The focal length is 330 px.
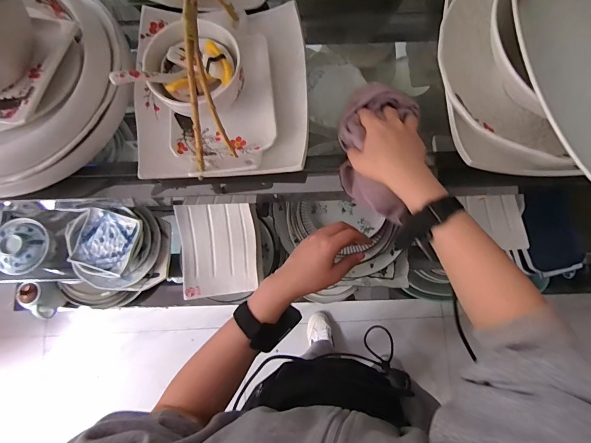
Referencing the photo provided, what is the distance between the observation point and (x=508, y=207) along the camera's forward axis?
58.8cm

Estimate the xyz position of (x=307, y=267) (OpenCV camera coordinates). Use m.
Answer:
(0.016, 0.057, 0.416)

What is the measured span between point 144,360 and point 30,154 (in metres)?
1.630

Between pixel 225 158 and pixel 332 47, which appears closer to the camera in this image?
pixel 225 158

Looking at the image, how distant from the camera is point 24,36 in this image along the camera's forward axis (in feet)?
1.376

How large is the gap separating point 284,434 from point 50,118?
43.0 centimetres

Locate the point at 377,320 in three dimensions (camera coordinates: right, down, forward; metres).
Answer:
(0.343, 0.409, 1.360)

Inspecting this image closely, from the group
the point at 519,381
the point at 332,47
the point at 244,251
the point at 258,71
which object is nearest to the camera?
the point at 519,381

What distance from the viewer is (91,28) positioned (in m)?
0.450

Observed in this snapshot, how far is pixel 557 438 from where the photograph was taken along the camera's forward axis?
0.205 meters

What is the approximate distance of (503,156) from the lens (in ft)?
1.330

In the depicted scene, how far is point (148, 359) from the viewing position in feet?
5.864

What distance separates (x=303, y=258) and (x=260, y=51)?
292 mm

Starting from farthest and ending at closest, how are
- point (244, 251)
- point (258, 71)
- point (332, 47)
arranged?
point (332, 47)
point (244, 251)
point (258, 71)

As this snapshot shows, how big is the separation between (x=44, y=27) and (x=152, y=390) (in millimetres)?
1812

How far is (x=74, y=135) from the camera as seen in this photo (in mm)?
438

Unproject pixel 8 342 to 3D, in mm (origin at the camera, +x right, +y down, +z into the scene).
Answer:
(-1262, 537, 1588)

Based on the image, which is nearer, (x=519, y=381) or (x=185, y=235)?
(x=519, y=381)

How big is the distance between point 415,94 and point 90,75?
71.1 cm

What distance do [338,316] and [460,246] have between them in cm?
112.4

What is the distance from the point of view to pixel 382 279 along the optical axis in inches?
29.62

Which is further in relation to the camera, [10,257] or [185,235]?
[10,257]

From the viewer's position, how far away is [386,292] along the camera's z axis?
134.3 centimetres
